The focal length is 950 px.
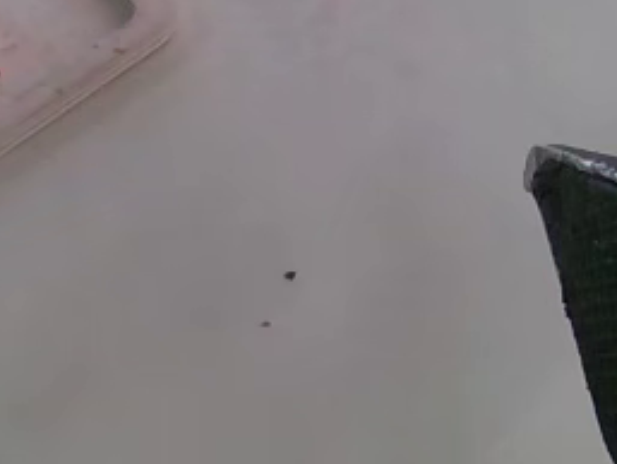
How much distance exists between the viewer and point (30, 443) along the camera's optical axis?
0.154 meters

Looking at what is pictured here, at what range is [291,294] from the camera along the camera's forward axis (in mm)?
170

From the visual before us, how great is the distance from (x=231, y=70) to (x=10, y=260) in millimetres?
57

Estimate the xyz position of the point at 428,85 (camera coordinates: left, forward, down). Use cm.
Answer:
(-2.3, 19.0, -2.9)

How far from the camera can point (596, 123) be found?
0.190m

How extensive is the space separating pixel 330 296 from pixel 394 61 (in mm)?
52

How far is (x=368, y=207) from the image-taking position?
178 mm

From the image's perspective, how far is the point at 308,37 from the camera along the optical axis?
7.56 inches

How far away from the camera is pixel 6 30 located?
183 mm

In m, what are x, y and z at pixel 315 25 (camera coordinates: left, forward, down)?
(-0.001, 0.193, -0.042)

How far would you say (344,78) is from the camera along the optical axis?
0.189m

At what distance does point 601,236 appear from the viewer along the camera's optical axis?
0.095m

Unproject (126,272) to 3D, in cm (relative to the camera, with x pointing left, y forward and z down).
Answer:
(3.3, 16.9, 0.7)

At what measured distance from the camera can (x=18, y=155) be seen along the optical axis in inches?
6.87

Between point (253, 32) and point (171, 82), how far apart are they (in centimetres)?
2.0
